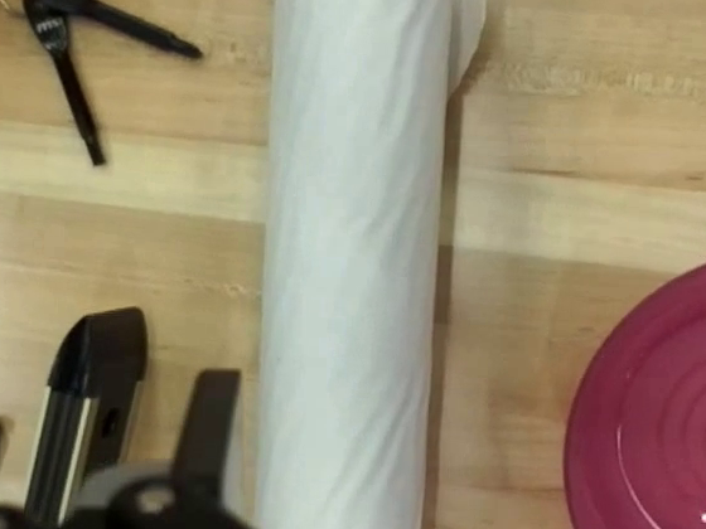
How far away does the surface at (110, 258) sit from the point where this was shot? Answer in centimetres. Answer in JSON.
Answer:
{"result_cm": 33.6}
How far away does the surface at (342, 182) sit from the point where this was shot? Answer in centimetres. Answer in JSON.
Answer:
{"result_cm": 26.7}
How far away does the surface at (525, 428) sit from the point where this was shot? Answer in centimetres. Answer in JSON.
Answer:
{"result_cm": 31.0}
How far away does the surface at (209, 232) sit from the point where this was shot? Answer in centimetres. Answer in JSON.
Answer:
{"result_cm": 32.8}
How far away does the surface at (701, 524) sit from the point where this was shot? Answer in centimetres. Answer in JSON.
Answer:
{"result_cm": 29.1}
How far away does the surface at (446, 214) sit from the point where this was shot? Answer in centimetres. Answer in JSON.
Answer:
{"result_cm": 31.2}
